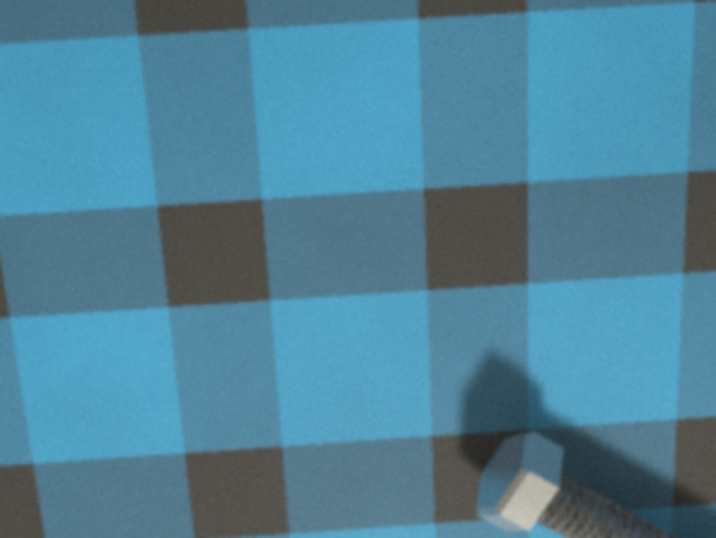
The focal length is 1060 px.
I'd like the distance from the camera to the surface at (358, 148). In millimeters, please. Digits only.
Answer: 175
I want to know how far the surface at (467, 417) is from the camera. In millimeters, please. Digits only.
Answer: 187
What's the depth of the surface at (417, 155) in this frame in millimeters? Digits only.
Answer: 176
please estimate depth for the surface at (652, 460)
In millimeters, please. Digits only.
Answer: 191
